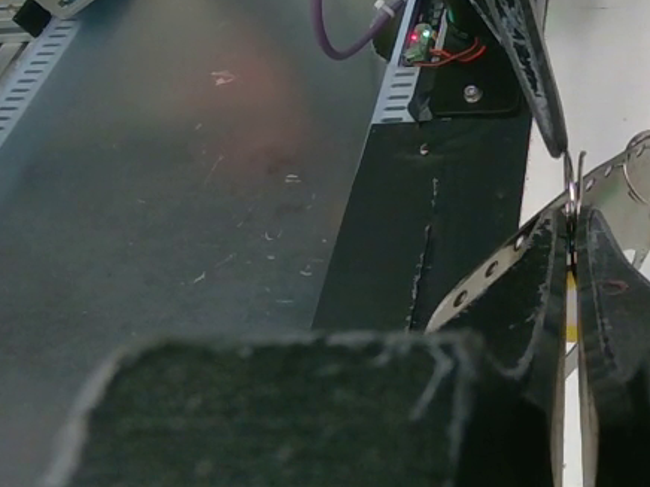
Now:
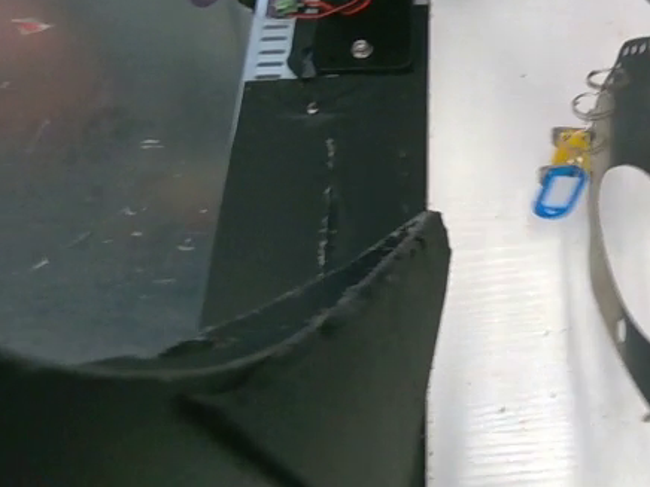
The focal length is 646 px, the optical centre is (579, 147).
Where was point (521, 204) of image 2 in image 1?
hidden
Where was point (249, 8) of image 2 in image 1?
[385, 58]
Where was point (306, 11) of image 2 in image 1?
[431, 59]
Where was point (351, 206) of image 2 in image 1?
[446, 243]
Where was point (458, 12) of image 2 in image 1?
[572, 53]
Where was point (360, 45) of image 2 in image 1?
[470, 90]
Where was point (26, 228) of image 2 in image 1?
[194, 246]
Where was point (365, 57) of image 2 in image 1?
[475, 101]
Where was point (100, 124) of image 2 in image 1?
[258, 160]
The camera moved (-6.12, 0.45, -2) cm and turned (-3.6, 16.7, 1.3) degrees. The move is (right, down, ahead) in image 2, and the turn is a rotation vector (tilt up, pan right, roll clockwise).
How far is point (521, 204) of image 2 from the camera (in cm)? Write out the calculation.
Match in image 1: hidden, so can't triangulate
Depth by eye ≈ 41.7 cm
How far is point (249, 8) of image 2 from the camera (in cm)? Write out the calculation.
Match in image 1: (385, 58)
Lens distortion: small
With the camera's turn undone = (385, 58) rotated by (3.6, -16.7, -1.3) degrees = (146, 7)
Shift in x = 146 - 249 = -103 px
Pixels from centre = 146 - 579 = -433 px
Depth = (focal length · move right - pixels from centre · move ahead) / shift = (646 · (-6.12) - (-433) · (-2)) / (-103) = (-3953.52 - 866) / (-103) = -4819.52 / (-103) = 46.8 cm
